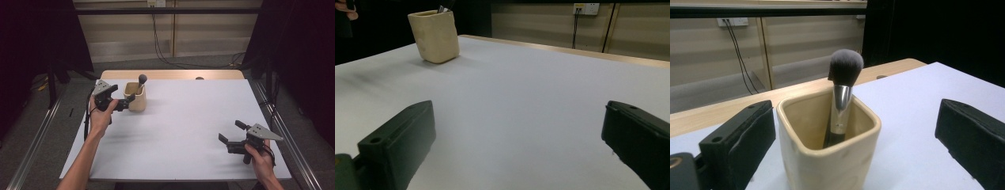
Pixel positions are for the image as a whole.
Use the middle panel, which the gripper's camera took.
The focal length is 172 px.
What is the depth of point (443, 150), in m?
0.19
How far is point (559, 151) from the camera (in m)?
0.18
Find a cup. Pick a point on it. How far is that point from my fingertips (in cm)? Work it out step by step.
Where the fingertips would meet: pixel (515, 104), depth ≈ 11.2 cm
Cup: pixel (434, 37), depth ≈ 37.7 cm
Forward = object depth − fingertip depth = 37.7 − 11.2 = 26.5 cm
Right of the fingertips ≈ -15.7 cm
Down from the fingertips ≈ -13.2 cm
Straight-line distance = √(forward² + right² + down²) = √(26.5² + (-15.7)² + (-13.2)²) = 33.5 cm
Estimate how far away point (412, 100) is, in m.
0.28
